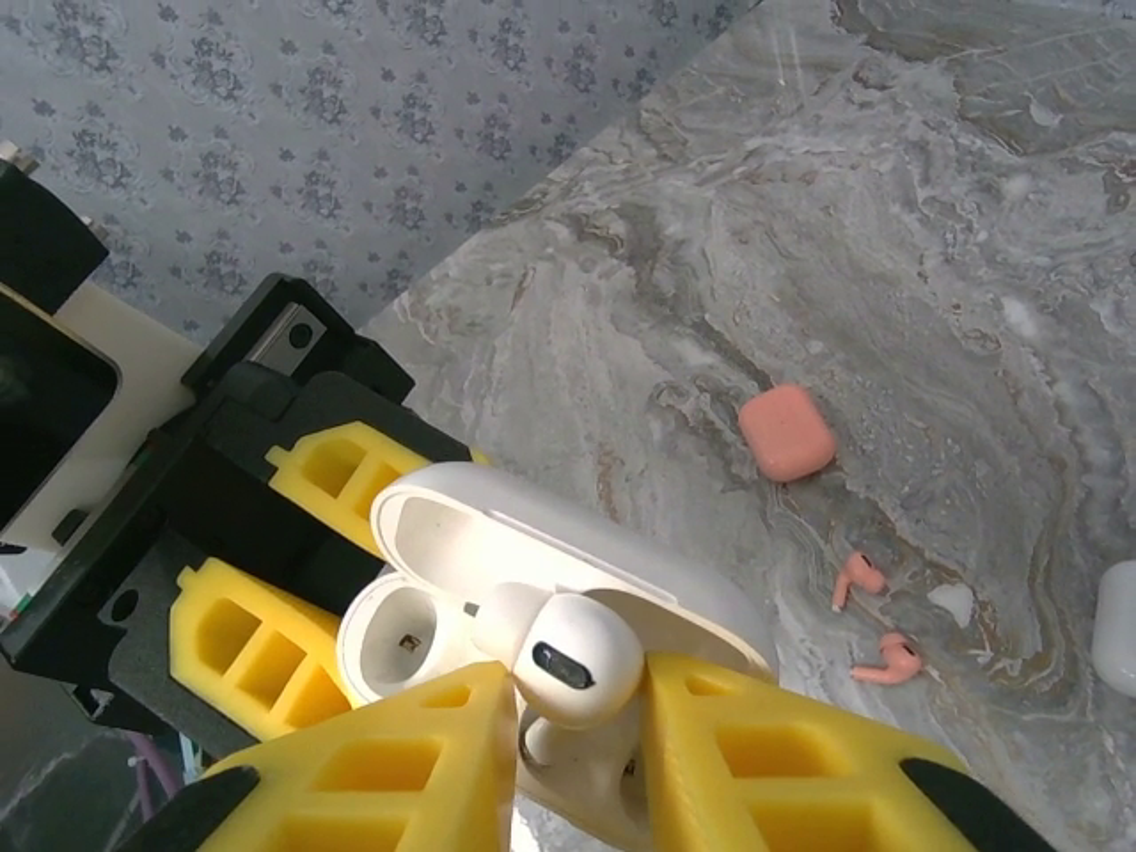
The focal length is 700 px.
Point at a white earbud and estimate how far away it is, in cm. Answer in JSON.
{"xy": [574, 655], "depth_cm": 8.1}
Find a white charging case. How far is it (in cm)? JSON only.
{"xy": [458, 528], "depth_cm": 9.8}
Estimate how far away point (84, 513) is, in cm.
14.1
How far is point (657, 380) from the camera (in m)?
0.487
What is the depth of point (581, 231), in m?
0.614
